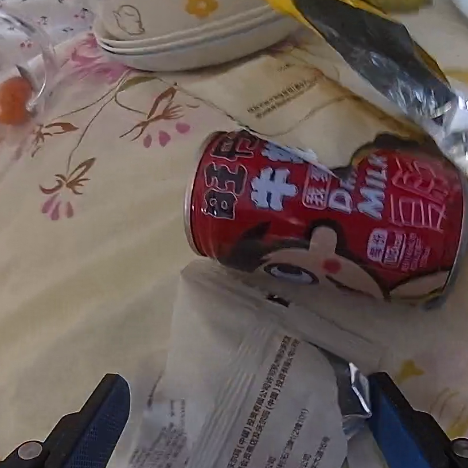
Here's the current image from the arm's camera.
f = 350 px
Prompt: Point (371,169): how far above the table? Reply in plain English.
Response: It's 4.8 cm up.

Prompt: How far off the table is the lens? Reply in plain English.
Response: The camera is at 12.5 cm.

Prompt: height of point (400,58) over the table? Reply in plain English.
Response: Its height is 7.0 cm.

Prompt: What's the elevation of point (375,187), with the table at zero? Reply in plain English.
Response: Its height is 4.7 cm.

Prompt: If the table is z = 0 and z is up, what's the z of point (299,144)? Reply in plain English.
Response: Its height is 5.3 cm.

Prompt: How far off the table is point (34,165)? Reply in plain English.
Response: Its height is 0.0 cm.

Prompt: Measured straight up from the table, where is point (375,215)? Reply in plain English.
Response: Its height is 4.5 cm.

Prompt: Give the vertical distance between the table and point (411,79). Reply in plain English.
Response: It's 6.2 cm up.

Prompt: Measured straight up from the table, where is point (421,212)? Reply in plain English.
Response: It's 4.6 cm up.

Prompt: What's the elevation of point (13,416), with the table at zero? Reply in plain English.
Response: Its height is 0.0 cm.

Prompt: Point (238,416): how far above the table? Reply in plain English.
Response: Its height is 2.0 cm.

